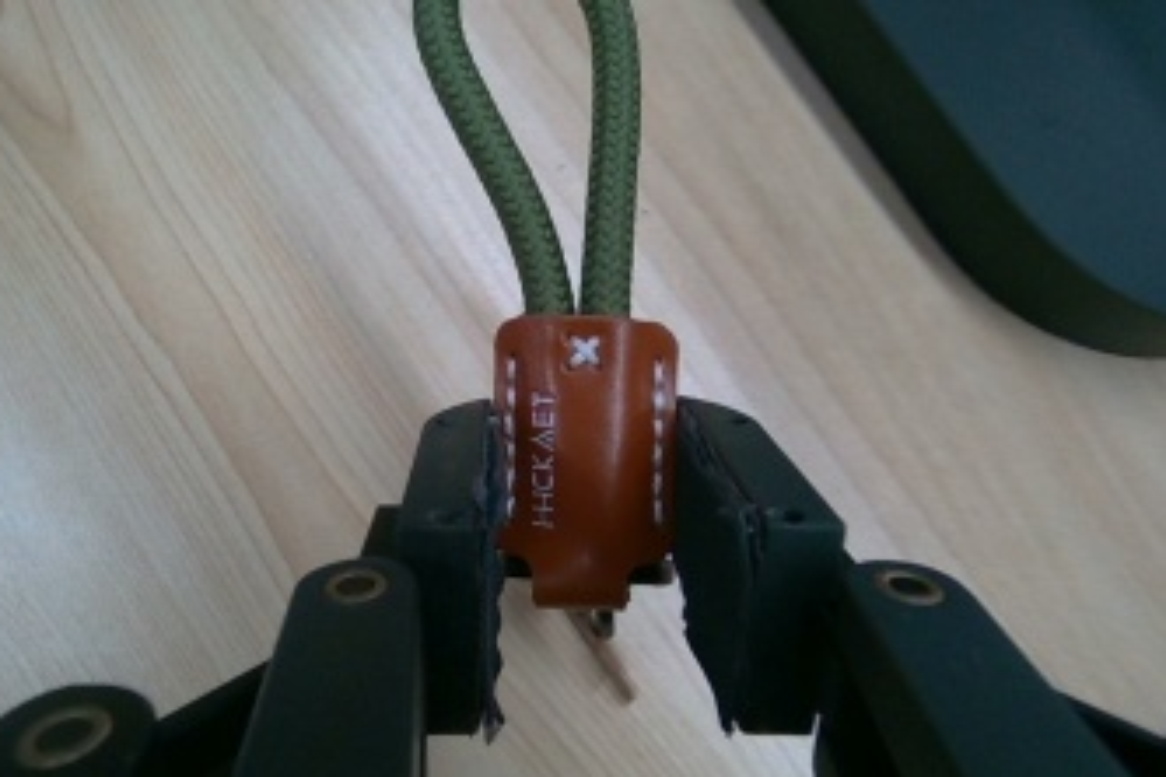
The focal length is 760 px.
Along the camera's viewing axis, the orange tag at (586, 365) is 9.2 cm out.
In the real world, the longest dimension of the orange tag at (586, 365) is about 3.5 cm.
The breadth of the orange tag at (586, 365) is about 2.0 cm.
